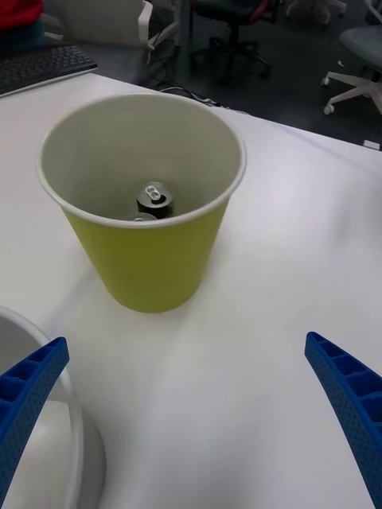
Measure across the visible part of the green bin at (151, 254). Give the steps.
Real size ≈ 19.7 cm
Edge pixels: (78, 238), (239, 138)
Size in pixels = sqrt((239 - 78)^2 + (238 - 138)^2) = 190 px
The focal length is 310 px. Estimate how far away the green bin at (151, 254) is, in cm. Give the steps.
Distance = focal length * real size / size in pixels = 310 * 19.7 / 190 = 32.1 cm
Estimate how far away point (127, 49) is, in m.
1.706
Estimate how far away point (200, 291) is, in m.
0.481
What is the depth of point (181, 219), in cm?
26.2
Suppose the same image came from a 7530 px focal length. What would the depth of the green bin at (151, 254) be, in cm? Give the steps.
Distance = focal length * real size / size in pixels = 7530 * 19.7 / 190 = 780.7 cm
